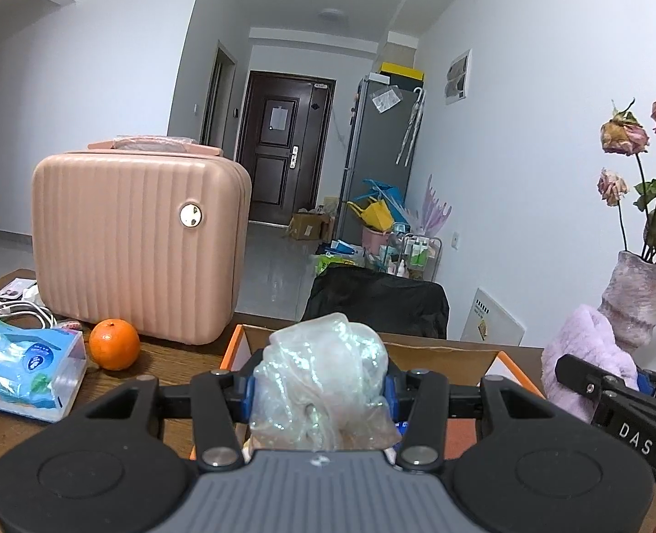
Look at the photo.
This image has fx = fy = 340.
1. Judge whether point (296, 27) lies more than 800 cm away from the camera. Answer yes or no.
no
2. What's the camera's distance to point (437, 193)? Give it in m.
2.148 m
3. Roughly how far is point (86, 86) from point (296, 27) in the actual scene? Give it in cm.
262.5 cm
